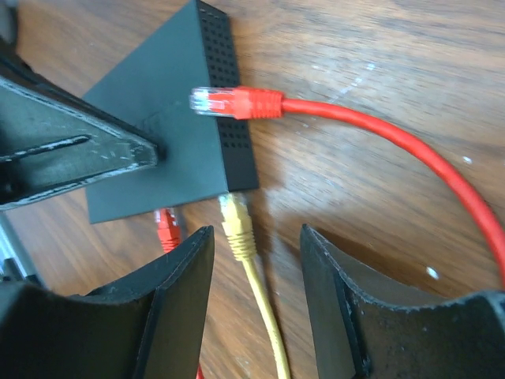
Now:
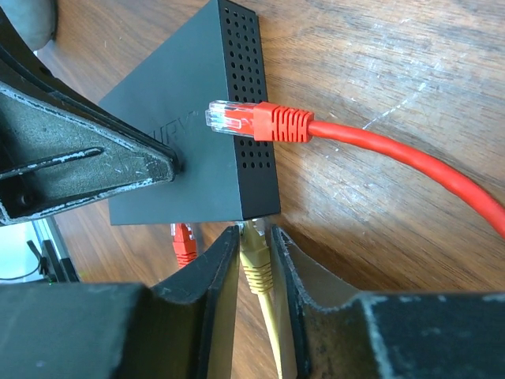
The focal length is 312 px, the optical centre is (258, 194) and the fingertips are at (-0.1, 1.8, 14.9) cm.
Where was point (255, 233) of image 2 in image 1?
[237, 204]
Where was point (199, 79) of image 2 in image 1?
[179, 72]
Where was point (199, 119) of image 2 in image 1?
[181, 107]
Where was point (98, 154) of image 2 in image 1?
[85, 141]
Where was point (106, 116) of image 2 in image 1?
[91, 107]
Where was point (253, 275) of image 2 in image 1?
[237, 243]
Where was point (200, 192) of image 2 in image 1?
[184, 174]
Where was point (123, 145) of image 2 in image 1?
[110, 132]
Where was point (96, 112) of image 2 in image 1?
[82, 103]
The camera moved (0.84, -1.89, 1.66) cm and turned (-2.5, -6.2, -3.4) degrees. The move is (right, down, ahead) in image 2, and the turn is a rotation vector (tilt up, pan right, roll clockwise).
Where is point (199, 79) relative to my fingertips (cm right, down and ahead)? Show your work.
Same point in image 1: (179, 72)
Lens distortion: small
Corrected for the turn = (179, 72) rotated by (2.5, 6.2, 3.4) degrees = (221, 55)
Shift in y = 55 - 79 = -24 px
Pixels from centre = 55 - 194 = -139 px
Depth = (focal length · move down - pixels from centre · move ahead) / shift = (312 · (-1.89) - (-139) · 1.66) / (-24) = (-589.68 - (-230.74)) / (-24) = -358.94 / (-24) = 15.0 cm
Right of the camera = (x - centre x) · depth / focal length = (199 - 258) · 15.0 / 312 = -2.8 cm
Down from the camera = (y - centre y) · depth / focal length = (79 - 194) · 15.0 / 312 = -5.5 cm
Offset = (right, down, depth) - fingertips = (-2.8, -5.5, 15.0) - (-0.1, 1.8, 14.9) = (-2.7, -7.3, 0.1) cm
Would the fingertips close on that exact spot? no
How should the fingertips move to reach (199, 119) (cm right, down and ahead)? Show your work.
Same point in image 1: (181, 107)
Lens distortion: small
Corrected for the turn = (181, 107) rotated by (2.5, 6.2, 3.4) degrees = (221, 91)
Shift in y = 91 - 119 = -28 px
Pixels from centre = 91 - 194 = -103 px
Depth = (focal length · move down - pixels from centre · move ahead) / shift = (312 · (-1.89) - (-103) · 1.66) / (-28) = (-589.68 - (-170.98)) / (-28) = -418.7 / (-28) = 15.0 cm
Right of the camera = (x - centre x) · depth / focal length = (199 - 258) · 15.0 / 312 = -2.8 cm
Down from the camera = (y - centre y) · depth / focal length = (119 - 194) · 15.0 / 312 = -3.6 cm
Offset = (right, down, depth) - fingertips = (-2.8, -3.6, 15.0) - (-0.1, 1.8, 14.9) = (-2.7, -5.4, 0.1) cm
Would the fingertips close on that exact spot? no
